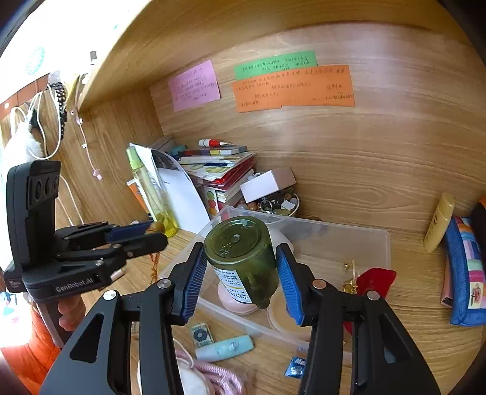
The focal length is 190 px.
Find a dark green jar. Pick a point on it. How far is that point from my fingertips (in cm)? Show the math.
Where the fingertips would meet: at (241, 254), depth: about 12.9 cm
Dark green jar: at (238, 250), depth: about 10.2 cm
Ahead = object depth - fingertip depth = 10.2 - 12.9 = -2.7 cm
Right of the fingertips: about -0.2 cm
Down from the fingertips: about -1.0 cm
Total distance = sqrt(ahead^2 + right^2 + down^2) = sqrt((-2.7)^2 + (-0.2)^2 + (-1.0)^2) = 2.9 cm
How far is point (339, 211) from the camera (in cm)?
31.7
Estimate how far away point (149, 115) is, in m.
0.429
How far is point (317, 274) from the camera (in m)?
0.247
